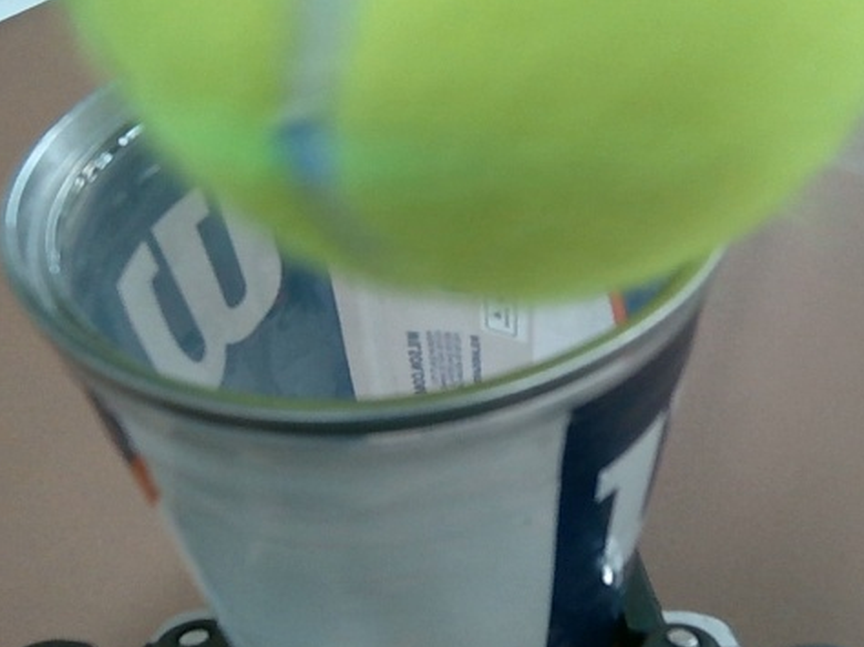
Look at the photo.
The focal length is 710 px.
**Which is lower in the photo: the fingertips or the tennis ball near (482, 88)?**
the fingertips

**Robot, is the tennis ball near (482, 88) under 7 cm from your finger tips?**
no

